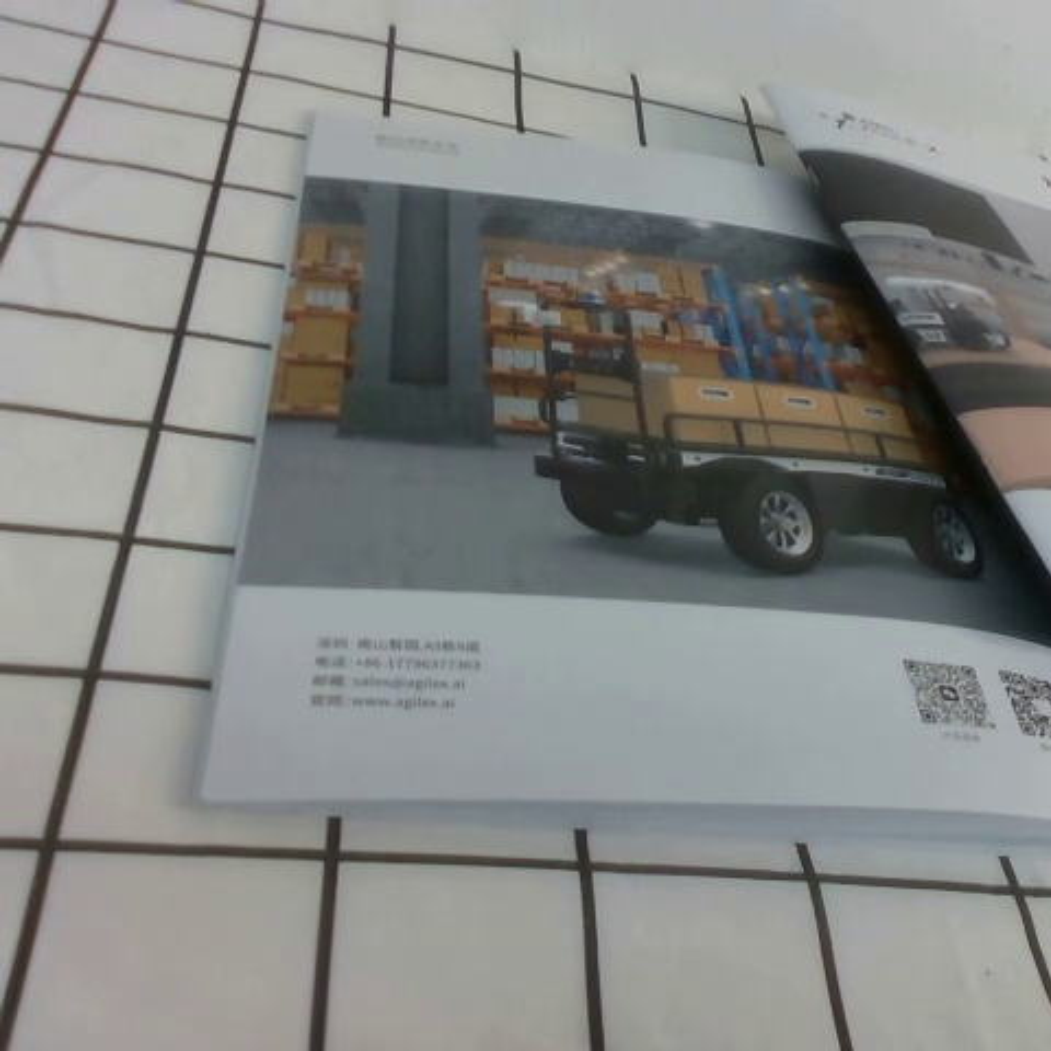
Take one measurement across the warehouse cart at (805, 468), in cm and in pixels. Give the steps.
Actual span ≈ 11.7 cm
Endpoints: (542, 408), (958, 504)
Apparent span = √((958 − 542)² + (504 − 408)²) = 427 px
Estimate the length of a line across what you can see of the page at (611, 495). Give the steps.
Actual span ≈ 19.4 cm
Endpoints: (259, 456), (998, 539)
Apparent span = √((998 − 259)² + (539 − 456)²) = 744 px
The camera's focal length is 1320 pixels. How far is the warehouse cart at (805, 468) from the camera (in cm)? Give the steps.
Distance from the camera = focal length × actual span / apparent span = 1320 × 11.7 / 427 = 36.2 cm
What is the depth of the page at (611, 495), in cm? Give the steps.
Distance from the camera = focal length × actual span / apparent span = 1320 × 19.4 / 744 = 34.4 cm
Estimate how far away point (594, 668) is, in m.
0.29
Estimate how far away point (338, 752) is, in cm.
26.3
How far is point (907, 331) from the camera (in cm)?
40.2
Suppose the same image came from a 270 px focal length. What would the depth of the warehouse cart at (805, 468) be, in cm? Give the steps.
Distance from the camera = focal length × actual span / apparent span = 270 × 11.7 / 427 = 7.4 cm
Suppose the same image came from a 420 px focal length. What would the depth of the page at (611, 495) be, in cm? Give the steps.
Distance from the camera = focal length × actual span / apparent span = 420 × 19.4 / 744 = 11.0 cm
